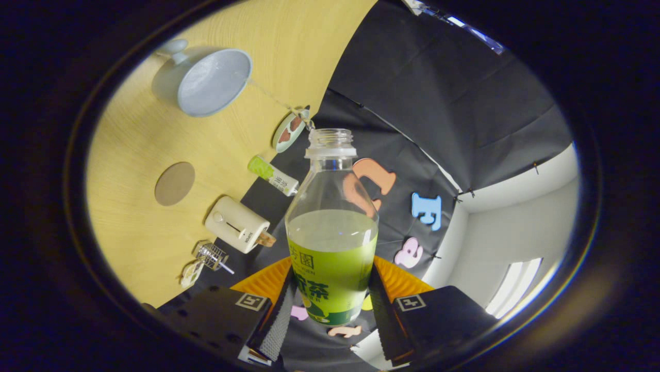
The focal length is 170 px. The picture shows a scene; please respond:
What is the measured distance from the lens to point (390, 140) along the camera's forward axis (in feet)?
3.020

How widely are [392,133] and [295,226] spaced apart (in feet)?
3.311

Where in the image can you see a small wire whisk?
[212, 257]

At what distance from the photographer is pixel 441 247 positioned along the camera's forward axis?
113.5cm

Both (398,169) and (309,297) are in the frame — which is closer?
(309,297)

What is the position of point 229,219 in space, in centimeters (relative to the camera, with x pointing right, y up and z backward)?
(-29.6, -9.7, -39.1)

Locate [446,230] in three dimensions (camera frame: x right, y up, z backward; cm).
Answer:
(91.7, -38.8, -109.0)

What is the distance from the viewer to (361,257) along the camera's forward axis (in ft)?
0.298

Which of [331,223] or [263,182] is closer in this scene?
[331,223]

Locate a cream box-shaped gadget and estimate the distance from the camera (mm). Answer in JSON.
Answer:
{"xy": [237, 225], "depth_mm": 398}

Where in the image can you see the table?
(134,155)

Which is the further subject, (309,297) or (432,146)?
(432,146)

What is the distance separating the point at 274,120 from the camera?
53.0 centimetres

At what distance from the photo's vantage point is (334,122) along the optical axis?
0.827 metres

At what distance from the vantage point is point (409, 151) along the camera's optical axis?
96.7cm

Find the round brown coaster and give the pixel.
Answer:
(175, 183)

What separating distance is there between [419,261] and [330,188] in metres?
1.234

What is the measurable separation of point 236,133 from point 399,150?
0.886m

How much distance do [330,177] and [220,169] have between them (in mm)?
468

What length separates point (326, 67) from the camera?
508 mm

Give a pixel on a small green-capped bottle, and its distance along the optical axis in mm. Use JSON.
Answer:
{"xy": [271, 175], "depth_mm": 471}

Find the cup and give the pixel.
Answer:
[209,80]

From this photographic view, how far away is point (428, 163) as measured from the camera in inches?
40.25
